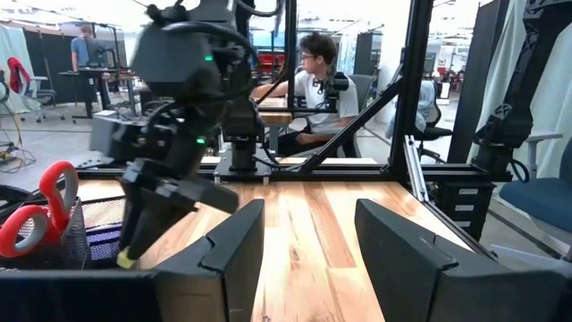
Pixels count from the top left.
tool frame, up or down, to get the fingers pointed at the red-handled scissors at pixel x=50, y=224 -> down
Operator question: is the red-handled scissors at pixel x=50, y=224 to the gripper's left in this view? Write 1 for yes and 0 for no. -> 1
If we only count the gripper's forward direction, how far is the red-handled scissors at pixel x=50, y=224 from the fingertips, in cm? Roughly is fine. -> 11 centimetres
